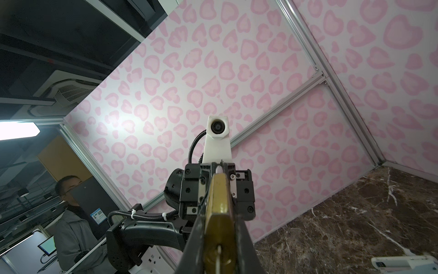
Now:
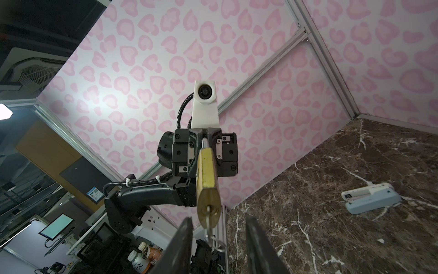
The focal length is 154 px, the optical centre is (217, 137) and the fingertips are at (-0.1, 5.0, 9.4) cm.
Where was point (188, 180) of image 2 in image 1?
[196, 222]
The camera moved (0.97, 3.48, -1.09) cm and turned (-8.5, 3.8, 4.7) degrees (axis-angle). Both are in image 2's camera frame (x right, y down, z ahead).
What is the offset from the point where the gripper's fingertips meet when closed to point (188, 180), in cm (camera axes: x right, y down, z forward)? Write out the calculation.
Match in image 1: (196, 222)
Lens distortion: small, but non-square pixels can throw off triangulation
Depth by eye ~ 33.9 cm
Right of the camera ~ -6.6 cm
Down from the camera ~ 9.0 cm
From the fingertips = (right, down, depth) - fingertips = (-6.6, 9.0, 33.9) - (-0.1, 5.0, 9.4) = (-6.5, 4.0, 24.5) cm
Would closing now pinch that exact spot? no
